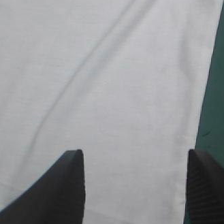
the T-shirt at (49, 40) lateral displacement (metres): 0.077 left
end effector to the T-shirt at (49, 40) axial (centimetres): 20.7
